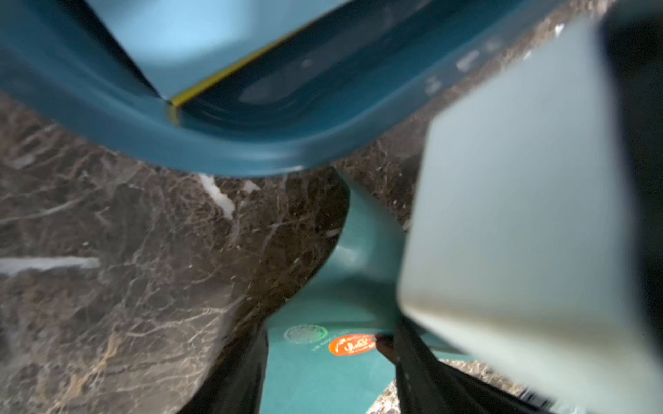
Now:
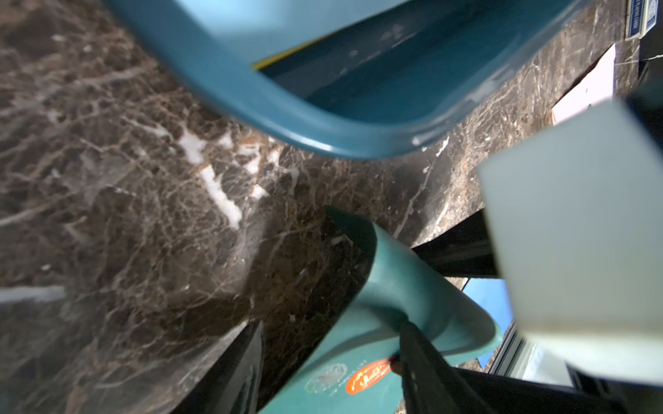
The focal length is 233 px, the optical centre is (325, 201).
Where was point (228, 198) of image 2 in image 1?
[221, 191]
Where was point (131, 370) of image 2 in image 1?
[151, 325]
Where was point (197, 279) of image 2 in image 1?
[198, 260]
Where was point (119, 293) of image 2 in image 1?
[138, 266]
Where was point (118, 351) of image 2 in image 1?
[141, 310]
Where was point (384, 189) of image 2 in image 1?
[388, 182]
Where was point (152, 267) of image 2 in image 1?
[161, 248]
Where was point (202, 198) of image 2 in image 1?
[198, 192]
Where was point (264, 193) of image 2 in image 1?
[255, 187]
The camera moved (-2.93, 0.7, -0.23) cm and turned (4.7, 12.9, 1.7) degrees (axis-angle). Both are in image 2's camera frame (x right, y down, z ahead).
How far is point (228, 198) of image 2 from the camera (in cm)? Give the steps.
Same point in image 1: (221, 191)
Lens distortion: small
Without the rotation = (221, 191) rotated by (-4.7, -12.9, -1.7) degrees = (150, 215)
Disparity in x = 150 − 228 = -78 px
Pixels from centre = 150 − 325 = -175 px
Depth = (focal length × move right − pixels from centre × move ahead) / disparity = (233 × (-2.93) − (-175) × (-0.23)) / (-78) = (-682.69 − 40.25) / (-78) = -722.94 / (-78) = 9.3 cm
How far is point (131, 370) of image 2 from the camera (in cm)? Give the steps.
Same point in image 1: (151, 325)
Lens distortion: small, but non-square pixels can throw off triangulation
Estimated depth ≈ 8.3 cm
